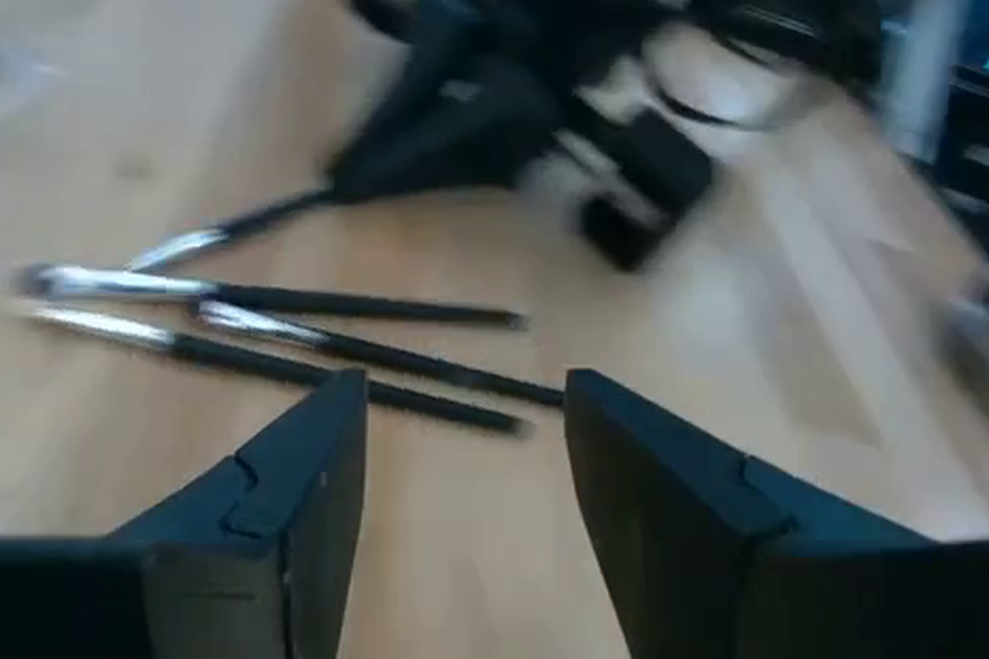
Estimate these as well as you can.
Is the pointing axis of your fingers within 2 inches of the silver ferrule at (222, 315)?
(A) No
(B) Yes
(A)
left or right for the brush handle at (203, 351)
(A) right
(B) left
(B)
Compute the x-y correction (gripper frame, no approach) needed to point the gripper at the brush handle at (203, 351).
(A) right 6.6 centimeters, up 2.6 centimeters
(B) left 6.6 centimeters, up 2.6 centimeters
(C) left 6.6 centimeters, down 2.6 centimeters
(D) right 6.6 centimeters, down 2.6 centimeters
(C)
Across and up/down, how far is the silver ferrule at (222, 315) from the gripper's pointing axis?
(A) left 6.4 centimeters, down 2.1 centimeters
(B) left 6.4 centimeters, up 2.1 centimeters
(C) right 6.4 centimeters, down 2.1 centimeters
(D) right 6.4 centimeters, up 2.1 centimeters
(A)
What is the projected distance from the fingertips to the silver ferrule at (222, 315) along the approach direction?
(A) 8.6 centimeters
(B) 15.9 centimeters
(A)
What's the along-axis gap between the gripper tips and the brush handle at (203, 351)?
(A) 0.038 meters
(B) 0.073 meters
(B)
